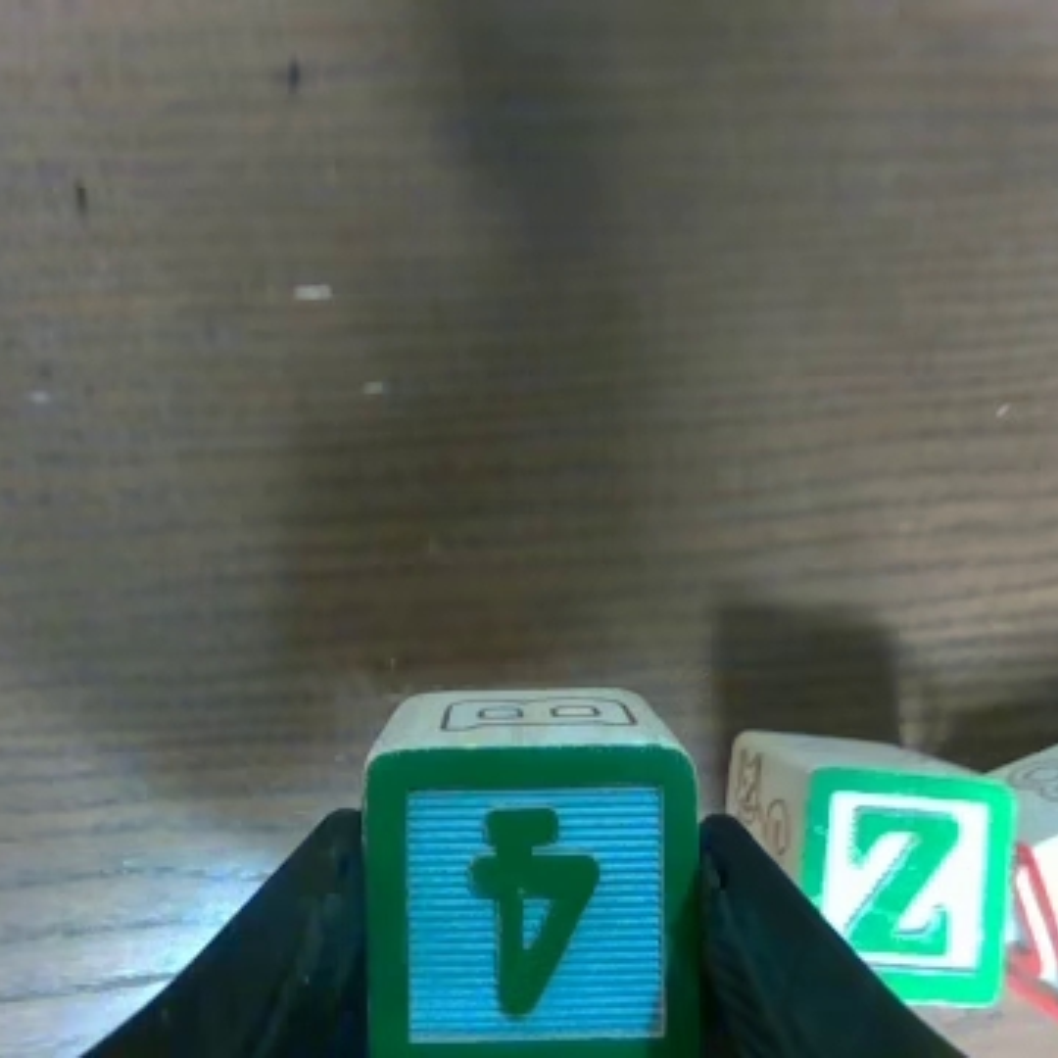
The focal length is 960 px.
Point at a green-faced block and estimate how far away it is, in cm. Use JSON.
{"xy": [533, 794], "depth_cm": 8.6}
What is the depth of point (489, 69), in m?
0.156
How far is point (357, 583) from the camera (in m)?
0.149
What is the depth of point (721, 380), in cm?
15.8
